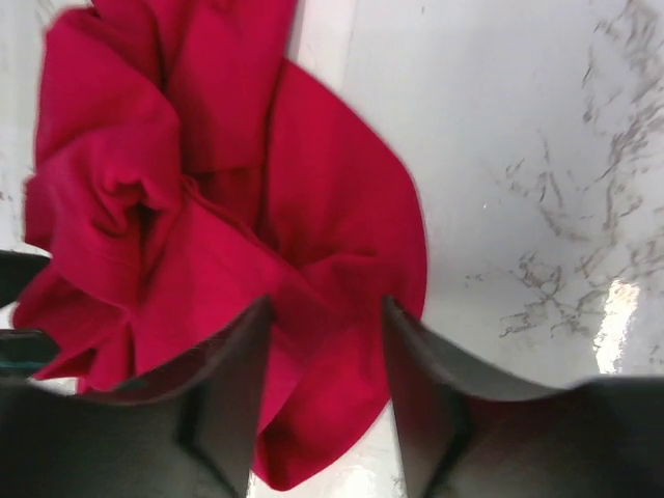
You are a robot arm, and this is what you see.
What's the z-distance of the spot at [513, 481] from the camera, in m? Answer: 0.051 meters
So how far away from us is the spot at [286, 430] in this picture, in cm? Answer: 18.7 centimeters
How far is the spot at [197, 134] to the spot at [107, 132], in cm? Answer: 3.8 centimeters
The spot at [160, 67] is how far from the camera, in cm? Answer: 18.1 centimeters
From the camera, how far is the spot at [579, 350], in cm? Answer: 13.1 centimeters
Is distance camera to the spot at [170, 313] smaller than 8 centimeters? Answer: No
